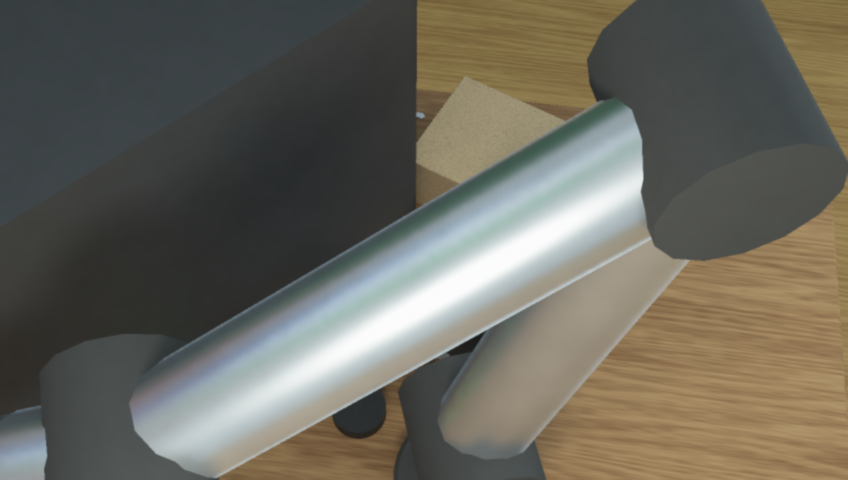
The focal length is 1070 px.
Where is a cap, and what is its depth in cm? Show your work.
Position in the image: (362, 416)
Edges: (340, 431), (385, 406)
Apparent span = √((385 − 340)² + (431 − 406)²) = 51 px
Actual span ≈ 4.7 cm
Depth = focal length × actual span ÷ apparent span = 1070 × 4.7 ÷ 51 = 98.6 cm
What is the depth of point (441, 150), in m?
1.072
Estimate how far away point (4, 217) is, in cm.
69.2
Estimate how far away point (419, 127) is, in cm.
117.6
